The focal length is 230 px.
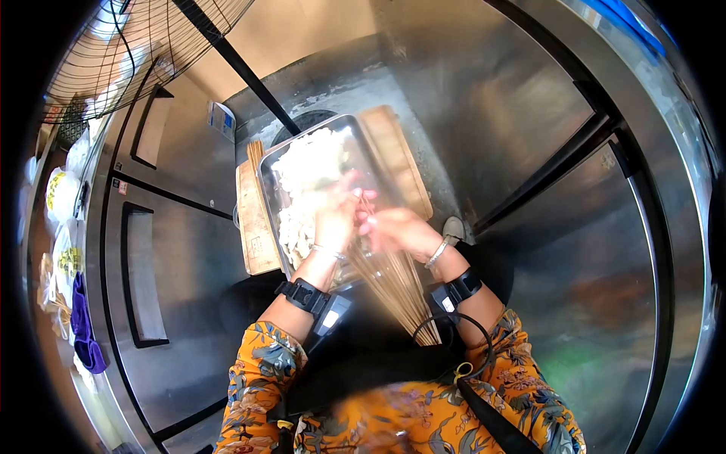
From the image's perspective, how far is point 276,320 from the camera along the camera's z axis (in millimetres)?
272

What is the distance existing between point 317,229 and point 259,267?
313mm

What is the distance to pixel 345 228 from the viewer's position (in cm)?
32.2

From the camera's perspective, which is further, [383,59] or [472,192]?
[383,59]

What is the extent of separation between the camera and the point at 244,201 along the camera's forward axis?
1.895 ft

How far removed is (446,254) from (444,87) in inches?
17.54

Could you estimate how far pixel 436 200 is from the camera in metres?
0.870

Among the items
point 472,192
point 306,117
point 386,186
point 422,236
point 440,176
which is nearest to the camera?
point 422,236

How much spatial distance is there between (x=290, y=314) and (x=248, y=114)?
1.116 meters

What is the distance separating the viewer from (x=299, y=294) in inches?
11.29

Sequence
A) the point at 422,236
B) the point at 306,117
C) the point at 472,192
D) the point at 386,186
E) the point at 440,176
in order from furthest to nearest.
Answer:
the point at 306,117 → the point at 440,176 → the point at 472,192 → the point at 386,186 → the point at 422,236

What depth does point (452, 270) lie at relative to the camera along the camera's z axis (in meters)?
0.320

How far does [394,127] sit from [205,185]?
641 millimetres

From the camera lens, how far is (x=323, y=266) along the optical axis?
0.999 feet

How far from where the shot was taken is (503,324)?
289mm

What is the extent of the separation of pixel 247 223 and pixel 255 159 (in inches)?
6.97

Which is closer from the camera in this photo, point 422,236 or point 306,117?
point 422,236

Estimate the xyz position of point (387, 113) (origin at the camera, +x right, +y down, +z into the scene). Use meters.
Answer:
(0.039, -0.308, 0.548)

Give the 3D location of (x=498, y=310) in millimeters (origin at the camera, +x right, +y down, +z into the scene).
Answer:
(193, 119, 305)

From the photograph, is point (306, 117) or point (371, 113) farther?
point (306, 117)

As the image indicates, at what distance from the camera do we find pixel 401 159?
52.0cm

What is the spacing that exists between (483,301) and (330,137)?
1.513ft

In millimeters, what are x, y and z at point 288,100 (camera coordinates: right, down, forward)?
(-430, -678, 996)
